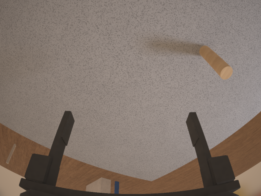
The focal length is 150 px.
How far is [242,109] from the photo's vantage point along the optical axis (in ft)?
0.922

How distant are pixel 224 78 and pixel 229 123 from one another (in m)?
0.211

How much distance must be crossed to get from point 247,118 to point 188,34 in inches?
10.96

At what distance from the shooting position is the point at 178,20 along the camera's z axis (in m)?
0.175

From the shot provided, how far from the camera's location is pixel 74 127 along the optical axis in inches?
11.89

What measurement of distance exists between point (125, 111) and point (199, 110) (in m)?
0.144

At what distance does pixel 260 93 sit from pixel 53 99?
427 mm

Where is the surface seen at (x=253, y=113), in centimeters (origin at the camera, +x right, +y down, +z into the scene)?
(30.2, 3.8, 29.0)

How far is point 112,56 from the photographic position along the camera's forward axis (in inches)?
8.17

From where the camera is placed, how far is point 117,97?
253 mm

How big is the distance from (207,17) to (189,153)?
1.103ft

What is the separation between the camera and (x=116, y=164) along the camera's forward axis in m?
0.403

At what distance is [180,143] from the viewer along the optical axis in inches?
13.53

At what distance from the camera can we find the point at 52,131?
0.312m

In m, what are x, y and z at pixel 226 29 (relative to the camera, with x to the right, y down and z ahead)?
(0.140, -0.100, 0.177)

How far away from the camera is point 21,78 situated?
22.3 centimetres

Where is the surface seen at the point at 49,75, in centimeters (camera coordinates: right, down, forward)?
(-13.0, -3.6, 22.3)

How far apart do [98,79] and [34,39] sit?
0.119m
